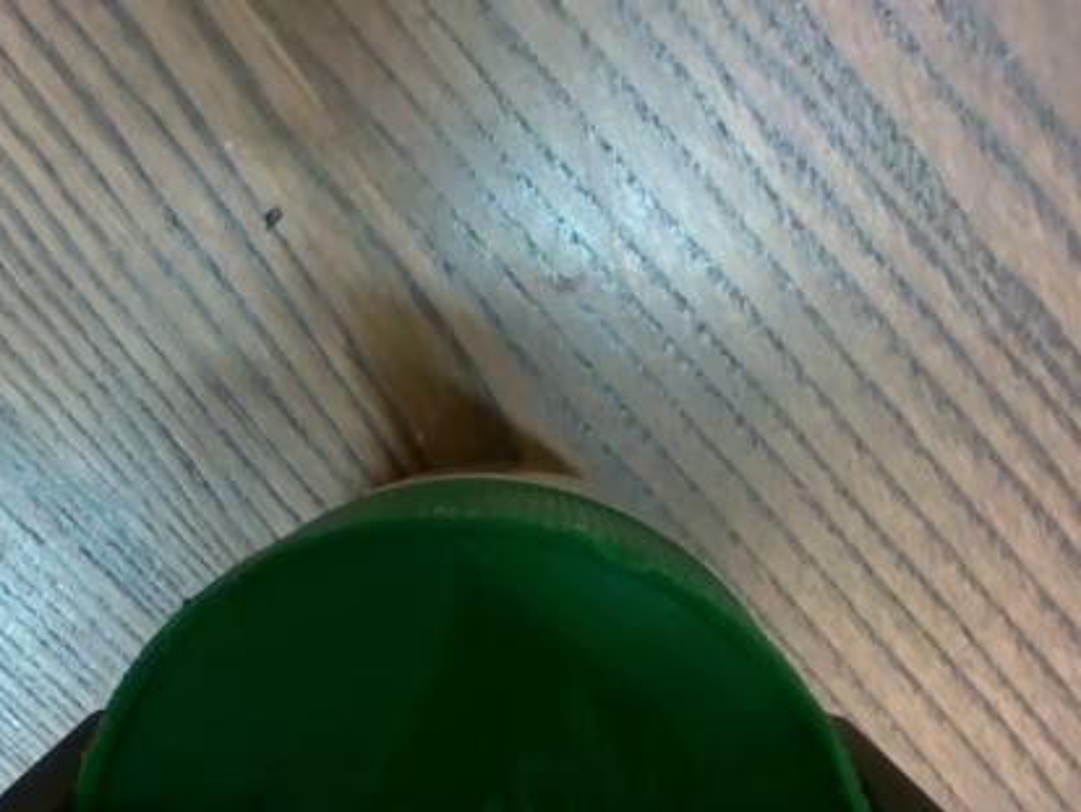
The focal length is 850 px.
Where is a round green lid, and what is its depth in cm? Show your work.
Pixel: (468, 729)
Edge pixels: (110, 709), (815, 707)
Size in pixels = √((815 - 110)² + (709 - 707)²) = 705 px
Physical size ≈ 5.8 cm
Depth = focal length · physical size / size in pixels = 850 · 5.8 / 705 = 7.0 cm
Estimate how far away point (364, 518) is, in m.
0.070
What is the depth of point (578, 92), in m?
0.133
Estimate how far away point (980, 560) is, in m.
0.164
